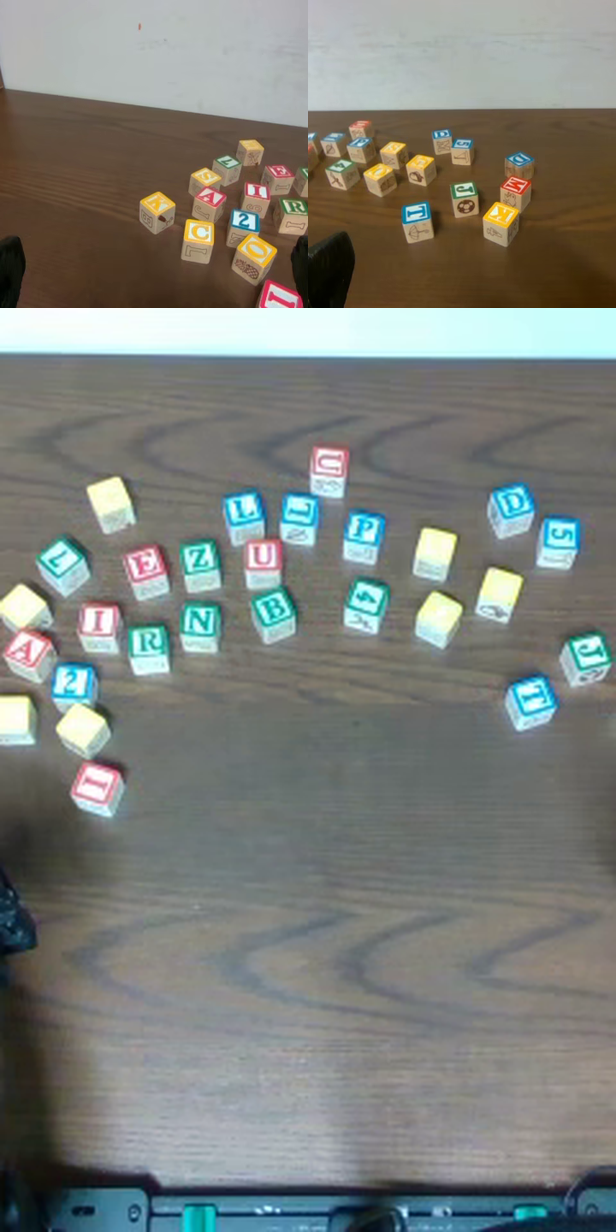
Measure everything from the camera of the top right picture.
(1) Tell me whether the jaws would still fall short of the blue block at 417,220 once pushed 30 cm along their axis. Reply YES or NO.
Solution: NO.
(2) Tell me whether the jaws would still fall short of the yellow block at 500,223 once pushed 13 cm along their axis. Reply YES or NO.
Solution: YES.
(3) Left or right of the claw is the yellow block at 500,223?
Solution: Right.
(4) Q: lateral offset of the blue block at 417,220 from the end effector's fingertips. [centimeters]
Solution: 7.5 cm to the left.
